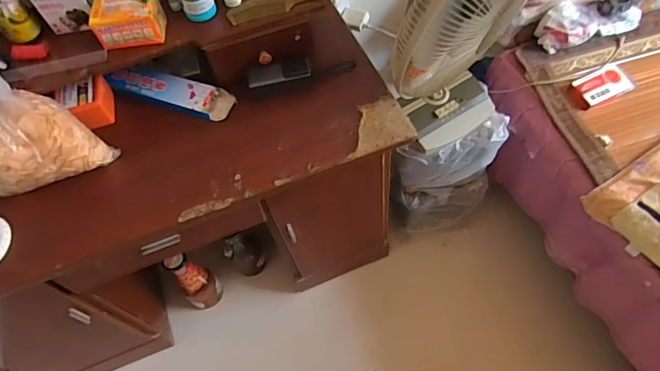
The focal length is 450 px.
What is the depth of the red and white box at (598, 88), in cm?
119.9
